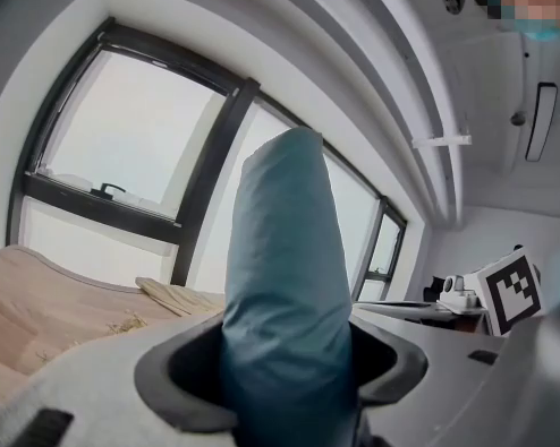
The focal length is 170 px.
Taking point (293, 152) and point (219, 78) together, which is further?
point (219, 78)

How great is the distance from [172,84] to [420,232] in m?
3.06

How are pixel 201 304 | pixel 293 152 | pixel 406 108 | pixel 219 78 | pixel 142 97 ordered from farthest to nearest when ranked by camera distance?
pixel 406 108
pixel 219 78
pixel 142 97
pixel 201 304
pixel 293 152

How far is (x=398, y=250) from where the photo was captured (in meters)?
2.23

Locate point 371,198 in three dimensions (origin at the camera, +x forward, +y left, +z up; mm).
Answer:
(1724, -993, 274)

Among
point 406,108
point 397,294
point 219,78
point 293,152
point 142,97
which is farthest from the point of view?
point 397,294

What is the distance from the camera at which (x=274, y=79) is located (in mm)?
751

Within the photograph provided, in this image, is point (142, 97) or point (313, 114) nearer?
point (142, 97)

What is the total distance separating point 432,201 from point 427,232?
2.240ft

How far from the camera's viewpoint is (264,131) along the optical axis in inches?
38.76

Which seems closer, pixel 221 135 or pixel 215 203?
pixel 221 135

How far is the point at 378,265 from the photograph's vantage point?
6.585ft

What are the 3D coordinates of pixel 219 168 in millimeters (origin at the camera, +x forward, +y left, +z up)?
(776, 290, 267)

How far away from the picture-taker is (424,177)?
1420mm

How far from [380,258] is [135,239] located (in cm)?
242.7

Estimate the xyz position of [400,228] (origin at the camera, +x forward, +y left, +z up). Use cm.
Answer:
(222.1, -178.4, -6.4)

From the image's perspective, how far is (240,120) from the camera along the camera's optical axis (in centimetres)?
79.4

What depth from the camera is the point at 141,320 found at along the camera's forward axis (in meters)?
0.24

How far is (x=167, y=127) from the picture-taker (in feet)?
2.27

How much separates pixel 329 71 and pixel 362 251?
64.43 inches

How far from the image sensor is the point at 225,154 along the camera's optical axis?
0.78 m

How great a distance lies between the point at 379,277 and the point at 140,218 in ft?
8.07

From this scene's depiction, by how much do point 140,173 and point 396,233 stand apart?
2.86 meters
